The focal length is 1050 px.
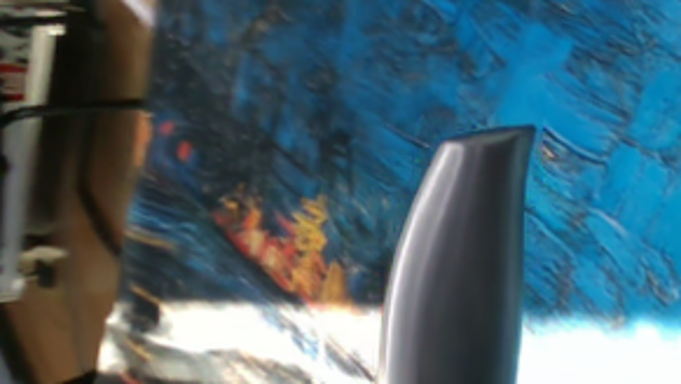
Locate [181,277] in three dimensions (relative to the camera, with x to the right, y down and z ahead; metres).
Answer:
(-0.091, 0.049, 0.622)

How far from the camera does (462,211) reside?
0.496ft

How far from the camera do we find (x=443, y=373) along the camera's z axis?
146 millimetres

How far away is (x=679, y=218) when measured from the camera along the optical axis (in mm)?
318

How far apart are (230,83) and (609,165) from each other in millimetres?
264

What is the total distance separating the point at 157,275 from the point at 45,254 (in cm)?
316.6

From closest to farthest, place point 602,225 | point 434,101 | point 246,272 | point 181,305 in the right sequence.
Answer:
1. point 602,225
2. point 434,101
3. point 246,272
4. point 181,305

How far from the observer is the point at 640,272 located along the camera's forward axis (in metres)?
0.331

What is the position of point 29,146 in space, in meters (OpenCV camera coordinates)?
(-0.921, -0.134, 3.294)

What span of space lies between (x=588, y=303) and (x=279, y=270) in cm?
20.8

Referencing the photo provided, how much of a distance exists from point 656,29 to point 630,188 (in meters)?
0.051

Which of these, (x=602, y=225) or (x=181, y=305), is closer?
(x=602, y=225)

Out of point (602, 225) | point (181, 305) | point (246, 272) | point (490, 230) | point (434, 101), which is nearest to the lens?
point (490, 230)

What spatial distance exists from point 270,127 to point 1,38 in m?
2.856

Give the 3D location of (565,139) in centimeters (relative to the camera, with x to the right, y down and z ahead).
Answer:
(7.7, -1.8, 35.8)

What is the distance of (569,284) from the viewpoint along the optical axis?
1.180 ft

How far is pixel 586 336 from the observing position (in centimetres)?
35.4

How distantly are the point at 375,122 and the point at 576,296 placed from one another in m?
0.133

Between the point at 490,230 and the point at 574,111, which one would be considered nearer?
the point at 490,230

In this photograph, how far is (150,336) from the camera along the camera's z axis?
0.662m

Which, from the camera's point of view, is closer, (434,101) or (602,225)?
(602,225)

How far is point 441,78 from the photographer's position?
1.354 feet

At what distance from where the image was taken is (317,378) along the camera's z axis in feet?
1.646
